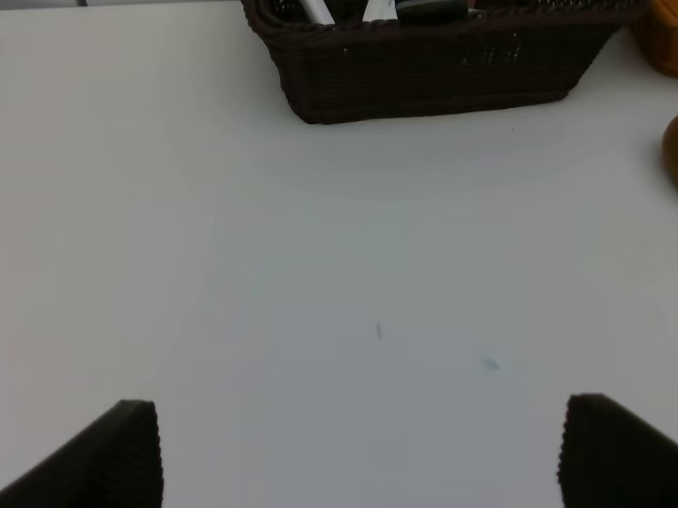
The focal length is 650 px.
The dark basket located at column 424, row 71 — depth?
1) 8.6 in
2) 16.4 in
2
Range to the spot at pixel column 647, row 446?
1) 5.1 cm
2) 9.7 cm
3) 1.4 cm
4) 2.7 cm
2
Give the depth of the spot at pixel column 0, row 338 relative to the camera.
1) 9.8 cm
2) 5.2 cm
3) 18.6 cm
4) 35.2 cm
4
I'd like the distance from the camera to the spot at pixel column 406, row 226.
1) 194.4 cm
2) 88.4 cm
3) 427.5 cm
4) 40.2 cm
4
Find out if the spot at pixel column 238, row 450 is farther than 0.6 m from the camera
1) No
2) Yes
1
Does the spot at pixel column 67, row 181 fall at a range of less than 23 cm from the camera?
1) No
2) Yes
1
